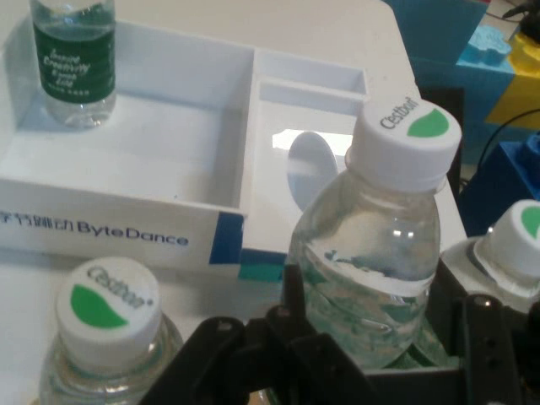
Input: Kindly provide the distance between the held bottle at (371, 254) and the spot at pixel (66, 21). In centimeters, please. No need to be exact. Number only.
Output: 31
Input: Work out how far the held bottle at (371, 254) is from the camera's viewpoint. In centimeters, please. No need to be exact. Number only.
Output: 17
Input: Who's closer to the camera, the spot at pixel (218, 88) or the spot at pixel (66, 21)?
Output: spot at pixel (66, 21)
Input: Length of the straight line joining the spot at pixel (232, 74) and the spot at pixel (160, 219) (centimeters)? No need to be exact. Number only.
Output: 20
